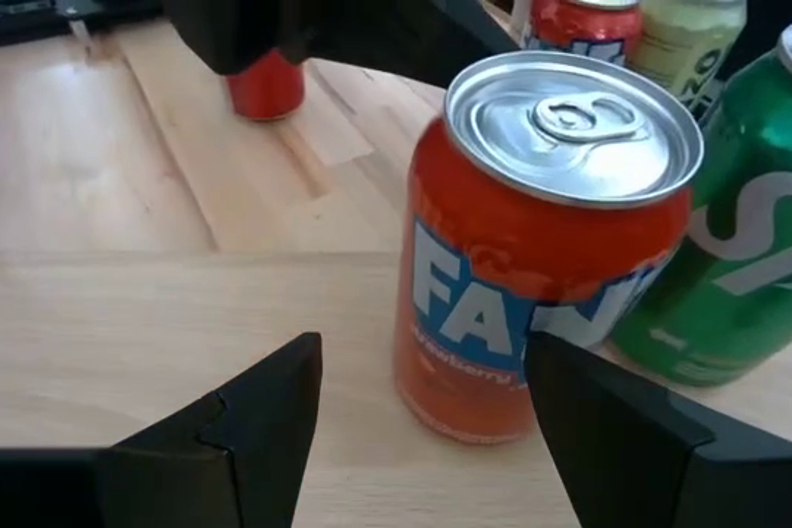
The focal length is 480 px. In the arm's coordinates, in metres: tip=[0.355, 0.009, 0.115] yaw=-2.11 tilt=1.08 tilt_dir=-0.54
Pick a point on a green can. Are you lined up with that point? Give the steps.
Green can: pixel (759, 276)
Where the gripper would land if lowered vertically: (413, 470)
Offset right in the image ≈ 0.100 m
Offset up in the image ≈ 0.032 m
Image right, in the arm's axes = (cos(yaw), sin(yaw)) = (cos(-2.11), sin(-2.11)) = (-0.513, -0.858)
Image up, in the arm's axes = (-sin(yaw), cos(yaw)) = (0.858, -0.513)
Move = offset right · image right + offset up · image up = 0.100 · (-0.513, -0.858) + 0.032 · (0.858, -0.513) = (-0.024, -0.102) m
New position = tip + move = (0.355, 0.009) + (-0.024, -0.102) = (0.331, -0.093) m
Distance to move = √((-0.024)² + (-0.102)²) = 0.105 m
Lined up (within 0.02 m)? 0.105 ≥ 0.02, so no
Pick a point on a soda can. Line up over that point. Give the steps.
Soda can: pixel (266, 88)
Where the gripper would land if lowered vertically: (413, 470)
Offset right in the image ≈ -0.100 m
Offset up in the image ≈ 0.276 m
Image right, in the arm's axes = (cos(yaw), sin(yaw)) = (cos(-2.11), sin(-2.11)) = (-0.513, -0.858)
Image up, in the arm's axes = (-sin(yaw), cos(yaw)) = (0.858, -0.513)
Move = offset right · image right + offset up · image up = -0.100 · (-0.513, -0.858) + 0.276 · (0.858, -0.513) = (0.288, -0.056) m
New position = tip + move = (0.355, 0.009) + (0.288, -0.056) = (0.643, -0.047) m
Distance to move = √(0.288² + (-0.056)²) = 0.293 m
Lined up before moving (within 0.02 m)? 0.293 ≥ 0.02, so no
